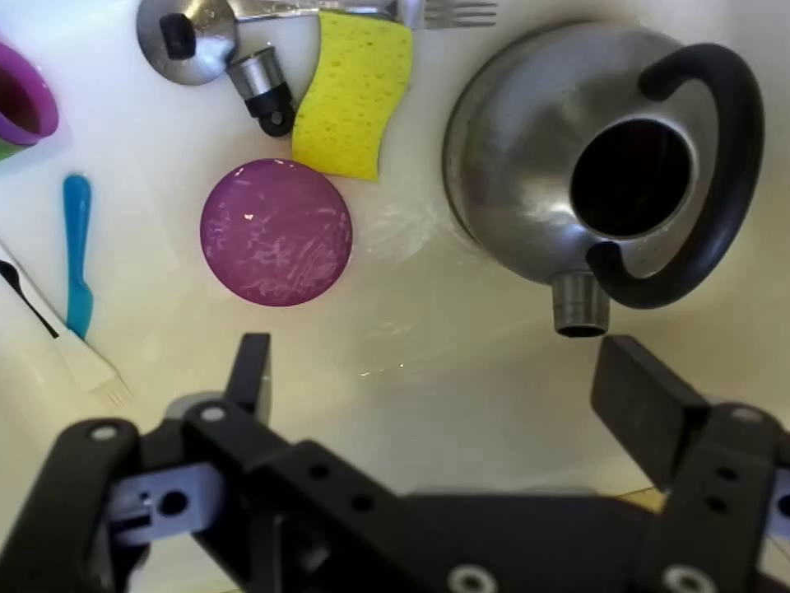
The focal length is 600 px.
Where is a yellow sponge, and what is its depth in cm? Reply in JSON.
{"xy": [352, 95], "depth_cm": 45.8}
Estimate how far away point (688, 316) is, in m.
0.513
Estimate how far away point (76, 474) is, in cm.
9.7
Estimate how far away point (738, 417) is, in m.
0.116
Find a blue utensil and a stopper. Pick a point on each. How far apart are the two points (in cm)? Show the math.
Blue utensil: pixel (77, 256), depth ≈ 52.7 cm
Stopper: pixel (263, 87), depth ≈ 44.8 cm
Gap in the image plane ≈ 20.7 cm
Depth gap = 52.7 - 44.8 = 7.9 cm
Distance = sqrt(gap in the image plane^2 + depth gap^2) = sqrt(20.7^2 + 7.9^2) = 22.2 cm
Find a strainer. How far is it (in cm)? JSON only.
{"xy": [188, 42], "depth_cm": 42.7}
